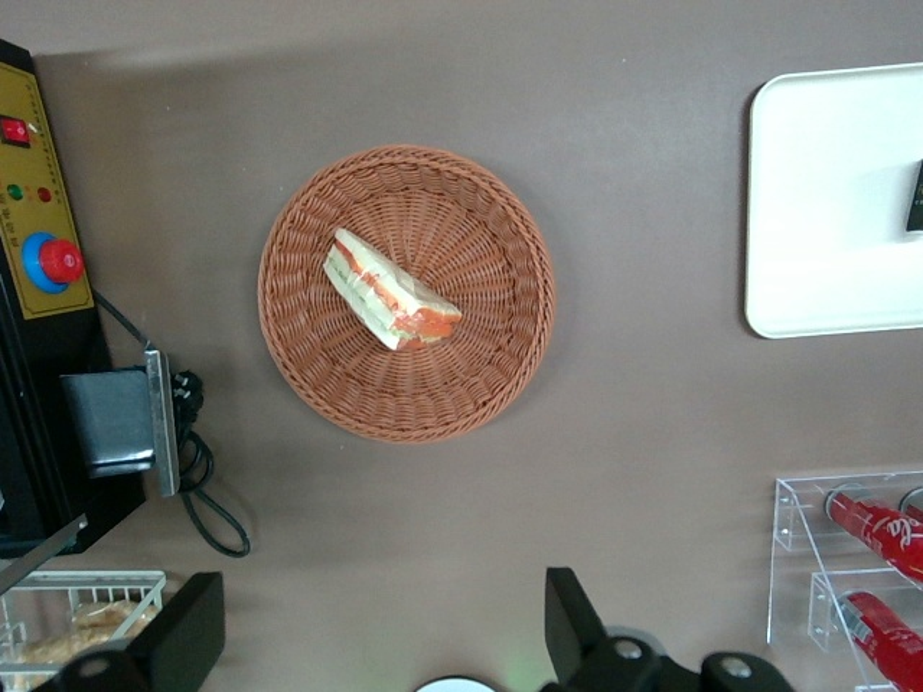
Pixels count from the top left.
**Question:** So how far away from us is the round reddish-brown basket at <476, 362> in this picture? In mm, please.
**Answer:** 603 mm

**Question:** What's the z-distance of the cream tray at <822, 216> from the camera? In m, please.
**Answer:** 0.581 m

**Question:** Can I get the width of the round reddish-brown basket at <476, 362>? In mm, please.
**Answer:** 292 mm

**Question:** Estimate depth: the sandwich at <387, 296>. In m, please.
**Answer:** 0.491 m

